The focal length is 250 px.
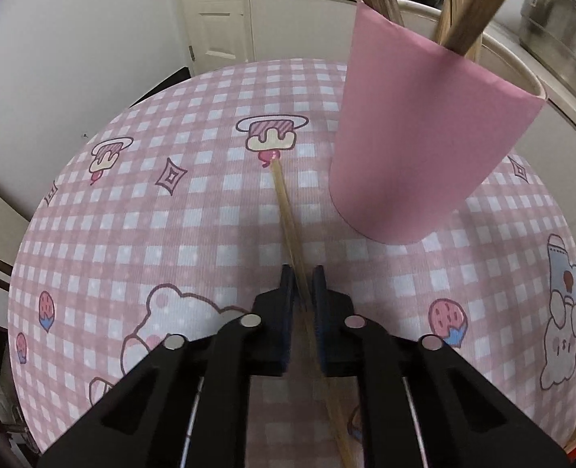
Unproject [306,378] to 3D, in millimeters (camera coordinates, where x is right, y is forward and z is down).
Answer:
(8, 107, 71)

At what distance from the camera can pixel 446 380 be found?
0.05 metres

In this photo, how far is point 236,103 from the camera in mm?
188

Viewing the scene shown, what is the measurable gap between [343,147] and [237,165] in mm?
78

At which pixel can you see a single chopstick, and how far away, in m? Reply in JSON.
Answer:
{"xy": [288, 213], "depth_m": 0.144}

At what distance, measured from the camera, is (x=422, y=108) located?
0.190ft

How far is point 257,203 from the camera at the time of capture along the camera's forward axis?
0.15 meters

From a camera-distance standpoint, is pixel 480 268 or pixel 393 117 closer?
pixel 393 117

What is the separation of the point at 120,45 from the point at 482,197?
5.025 ft

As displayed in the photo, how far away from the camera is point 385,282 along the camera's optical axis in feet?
0.41

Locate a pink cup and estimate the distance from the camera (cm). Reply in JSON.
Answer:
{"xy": [423, 141], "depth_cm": 6.7}

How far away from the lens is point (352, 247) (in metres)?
0.14

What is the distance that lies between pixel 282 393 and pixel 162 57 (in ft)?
5.38

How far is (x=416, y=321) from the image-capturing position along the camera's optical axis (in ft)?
0.38

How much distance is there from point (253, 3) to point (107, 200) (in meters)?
0.42

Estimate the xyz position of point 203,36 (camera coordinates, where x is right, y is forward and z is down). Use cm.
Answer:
(-48.9, 99.1, -105.5)

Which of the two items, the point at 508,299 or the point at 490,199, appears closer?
the point at 508,299

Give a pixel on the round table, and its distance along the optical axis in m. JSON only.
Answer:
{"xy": [140, 213], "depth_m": 0.146}

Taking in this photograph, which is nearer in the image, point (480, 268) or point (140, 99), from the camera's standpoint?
point (480, 268)

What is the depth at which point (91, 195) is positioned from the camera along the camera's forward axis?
155mm
